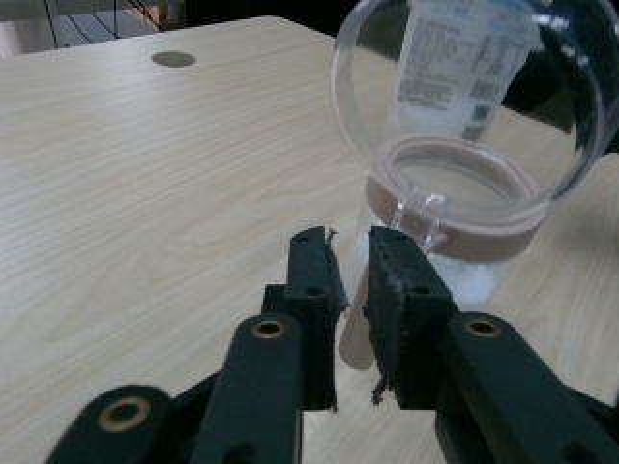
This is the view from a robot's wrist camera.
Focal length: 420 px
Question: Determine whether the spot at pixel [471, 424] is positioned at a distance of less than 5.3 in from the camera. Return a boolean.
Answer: true

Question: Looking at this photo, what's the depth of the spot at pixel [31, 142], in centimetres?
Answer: 32.3 cm

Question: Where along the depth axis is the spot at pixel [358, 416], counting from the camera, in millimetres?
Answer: 197 mm

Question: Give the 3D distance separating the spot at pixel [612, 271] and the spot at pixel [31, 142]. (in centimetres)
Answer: 44.8 cm

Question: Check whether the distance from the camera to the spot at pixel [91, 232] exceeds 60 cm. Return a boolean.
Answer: false

